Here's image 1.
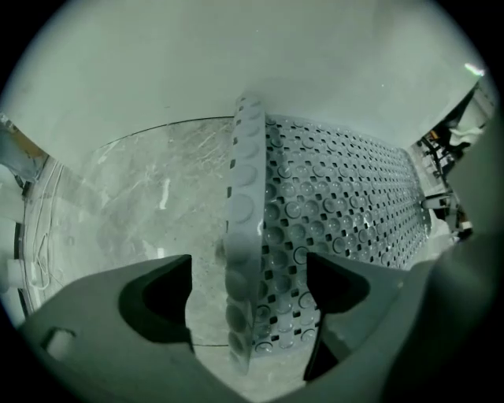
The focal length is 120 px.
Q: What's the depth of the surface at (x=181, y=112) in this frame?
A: approx. 17.0 cm
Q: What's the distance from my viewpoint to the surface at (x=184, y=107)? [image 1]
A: approx. 16.5 cm
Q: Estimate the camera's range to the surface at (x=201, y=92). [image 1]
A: approx. 14.9 cm
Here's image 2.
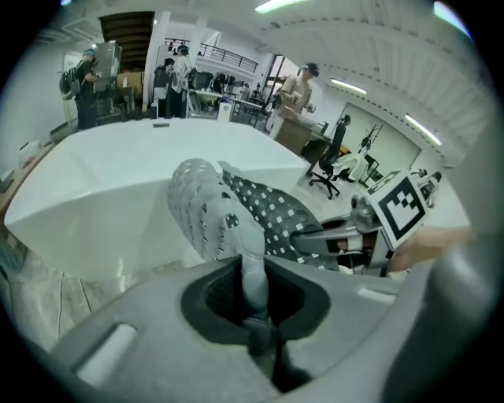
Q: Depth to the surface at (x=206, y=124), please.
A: approx. 76.7 cm
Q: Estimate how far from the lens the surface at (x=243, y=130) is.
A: approx. 92.4 cm
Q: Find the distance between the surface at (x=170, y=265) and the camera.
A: approx. 54.4 cm
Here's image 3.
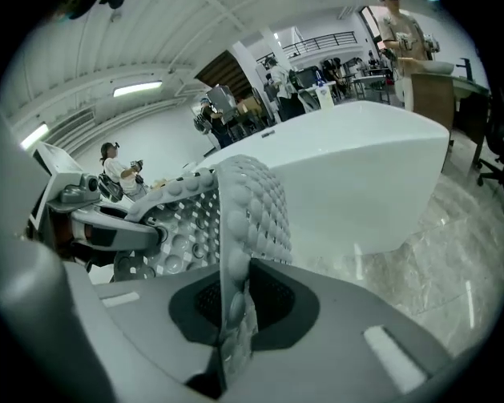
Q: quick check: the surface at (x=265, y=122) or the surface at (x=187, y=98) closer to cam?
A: the surface at (x=265, y=122)
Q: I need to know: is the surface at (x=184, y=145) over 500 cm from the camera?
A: no
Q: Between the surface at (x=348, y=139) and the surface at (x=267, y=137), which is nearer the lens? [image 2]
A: the surface at (x=267, y=137)
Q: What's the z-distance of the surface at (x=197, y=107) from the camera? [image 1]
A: approx. 16.9 cm
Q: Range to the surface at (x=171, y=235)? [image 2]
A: approx. 42.1 cm
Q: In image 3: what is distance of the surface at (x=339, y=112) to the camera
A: approx. 56.4 cm
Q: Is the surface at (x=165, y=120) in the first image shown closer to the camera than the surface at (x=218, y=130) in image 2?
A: yes
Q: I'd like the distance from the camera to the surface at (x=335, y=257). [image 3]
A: approx. 53.3 cm
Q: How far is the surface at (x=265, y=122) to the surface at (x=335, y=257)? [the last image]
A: approx. 345.6 cm
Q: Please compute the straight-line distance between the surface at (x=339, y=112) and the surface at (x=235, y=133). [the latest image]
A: approx. 302.9 cm
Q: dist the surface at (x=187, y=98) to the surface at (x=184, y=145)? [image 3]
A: approx. 207.2 cm
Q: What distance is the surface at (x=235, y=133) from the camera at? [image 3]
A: approx. 310.4 cm
